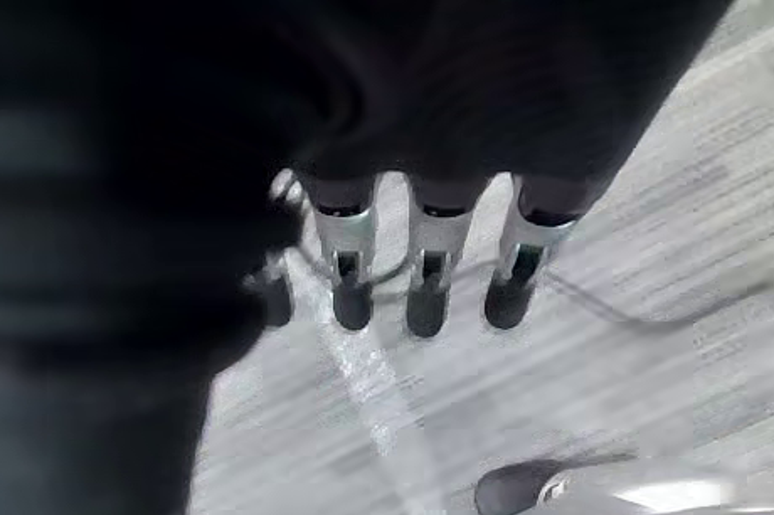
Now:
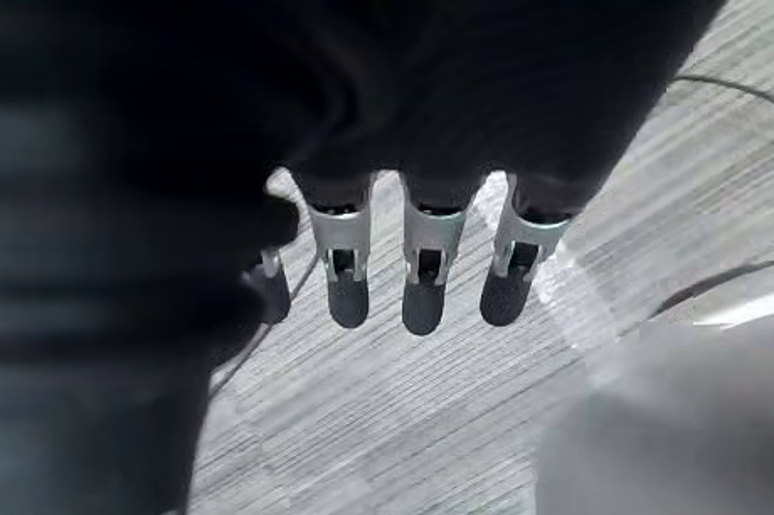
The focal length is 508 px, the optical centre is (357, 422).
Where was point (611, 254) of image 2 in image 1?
[473, 416]
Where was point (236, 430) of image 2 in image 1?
out of view
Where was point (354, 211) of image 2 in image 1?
on the gripper
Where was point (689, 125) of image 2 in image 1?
[561, 301]
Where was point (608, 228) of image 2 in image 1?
[473, 390]
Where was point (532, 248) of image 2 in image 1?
on the gripper
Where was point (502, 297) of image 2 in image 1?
on the gripper
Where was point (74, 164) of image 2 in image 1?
on the gripper
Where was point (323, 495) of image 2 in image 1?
out of view
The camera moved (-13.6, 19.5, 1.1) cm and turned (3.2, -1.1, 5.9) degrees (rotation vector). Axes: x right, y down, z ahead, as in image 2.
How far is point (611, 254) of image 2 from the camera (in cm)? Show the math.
Same point in image 1: (473, 416)
Lens distortion: small
Without the rotation = (473, 416) rotated by (-3.2, 1.1, -5.9) degrees = (484, 432)
Parallax in y = 432 - 254 = 178 px
Pixels from centre = 432 - 422 = 10 px
Depth = (focal length · move down - pixels from centre · move ahead) / parallax = (508 · 19.5 - 10 · 1.1) / 178 = (9906 - 11) / 178 = 9895 / 178 = 55.6 cm
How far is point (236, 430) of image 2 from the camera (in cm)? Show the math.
Same point in image 1: out of view, so can't triangulate
Depth by eye ≈ 66.1 cm
